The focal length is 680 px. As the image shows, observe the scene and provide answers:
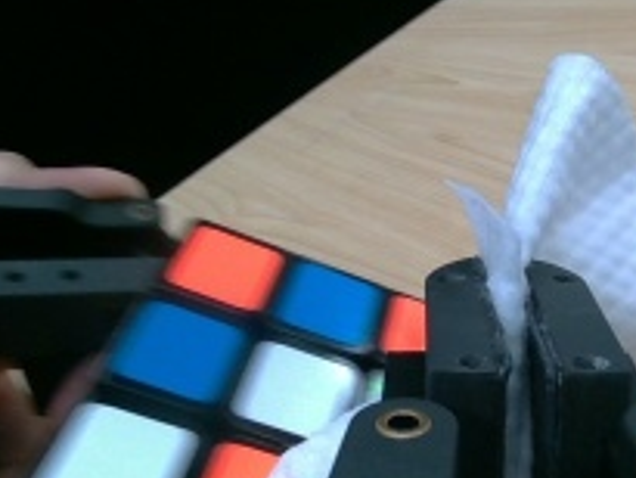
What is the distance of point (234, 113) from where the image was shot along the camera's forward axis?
3.338 feet

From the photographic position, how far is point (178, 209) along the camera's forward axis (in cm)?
47.0

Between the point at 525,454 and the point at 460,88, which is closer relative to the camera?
the point at 525,454

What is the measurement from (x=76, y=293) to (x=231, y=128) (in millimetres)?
898

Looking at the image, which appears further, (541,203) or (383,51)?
(383,51)

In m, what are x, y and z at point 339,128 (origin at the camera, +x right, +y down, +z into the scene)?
(0.016, -0.073, 0.461)

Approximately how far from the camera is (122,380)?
120 mm

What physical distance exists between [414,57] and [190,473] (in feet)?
1.426

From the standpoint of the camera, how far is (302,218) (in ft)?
1.280

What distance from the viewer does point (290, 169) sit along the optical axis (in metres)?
0.445

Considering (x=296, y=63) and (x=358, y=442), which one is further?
(x=296, y=63)

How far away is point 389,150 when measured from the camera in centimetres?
40.9

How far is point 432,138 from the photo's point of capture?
0.398m

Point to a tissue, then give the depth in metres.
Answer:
(628, 237), 0.109 metres

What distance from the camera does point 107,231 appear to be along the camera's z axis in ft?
0.516

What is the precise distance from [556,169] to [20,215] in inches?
4.44

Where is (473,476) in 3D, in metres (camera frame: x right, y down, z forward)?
(0.018, 0.027, 0.074)

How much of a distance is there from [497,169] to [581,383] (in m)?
0.286
